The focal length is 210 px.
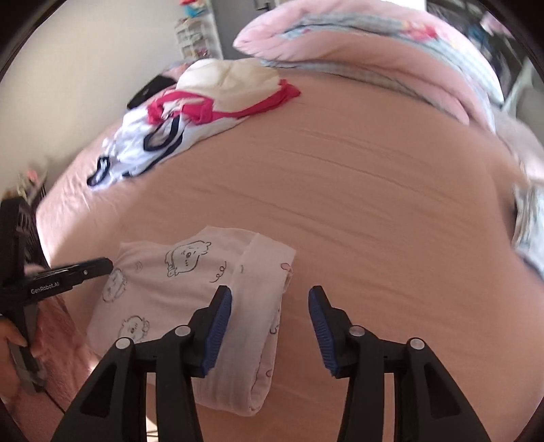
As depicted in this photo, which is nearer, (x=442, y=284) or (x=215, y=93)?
(x=442, y=284)

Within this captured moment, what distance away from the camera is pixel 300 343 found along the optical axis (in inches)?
5.86

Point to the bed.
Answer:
[357, 211]

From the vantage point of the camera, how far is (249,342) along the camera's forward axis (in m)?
0.11

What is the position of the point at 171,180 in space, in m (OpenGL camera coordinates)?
(-0.152, 0.084, -0.291)

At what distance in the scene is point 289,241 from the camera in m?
0.20

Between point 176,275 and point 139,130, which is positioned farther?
point 139,130

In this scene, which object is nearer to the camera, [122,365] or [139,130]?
[122,365]

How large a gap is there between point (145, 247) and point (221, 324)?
0.521 feet

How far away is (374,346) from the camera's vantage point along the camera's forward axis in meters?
0.06

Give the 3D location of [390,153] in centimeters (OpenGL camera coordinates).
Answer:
(18.8, 12.6, -27.2)

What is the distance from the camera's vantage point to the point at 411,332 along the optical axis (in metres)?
0.14

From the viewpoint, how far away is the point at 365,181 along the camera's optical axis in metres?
0.24

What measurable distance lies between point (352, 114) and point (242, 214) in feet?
1.08

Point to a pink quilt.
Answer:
[374,51]

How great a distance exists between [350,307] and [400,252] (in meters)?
0.08

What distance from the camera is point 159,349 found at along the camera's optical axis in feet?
0.20

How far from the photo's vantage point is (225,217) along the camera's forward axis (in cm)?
23.1

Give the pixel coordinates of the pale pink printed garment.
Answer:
(190,289)

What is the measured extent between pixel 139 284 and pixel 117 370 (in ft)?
0.49
